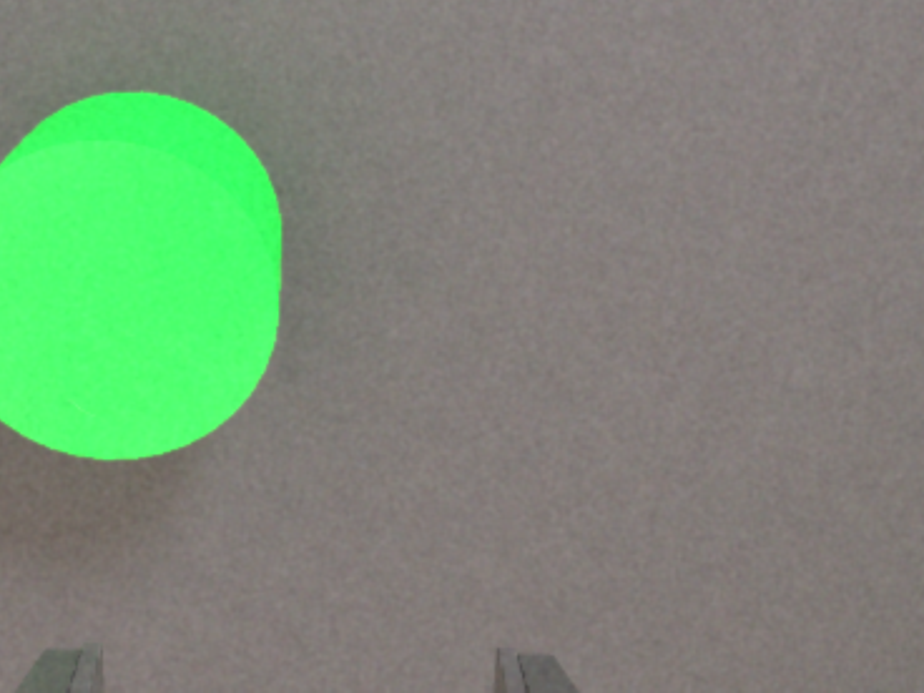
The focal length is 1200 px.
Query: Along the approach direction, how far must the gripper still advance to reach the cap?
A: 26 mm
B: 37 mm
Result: A
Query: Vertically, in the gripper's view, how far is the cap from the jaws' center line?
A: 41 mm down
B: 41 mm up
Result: B
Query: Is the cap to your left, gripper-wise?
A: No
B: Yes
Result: B
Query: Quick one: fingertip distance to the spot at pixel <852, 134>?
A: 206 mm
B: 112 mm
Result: B
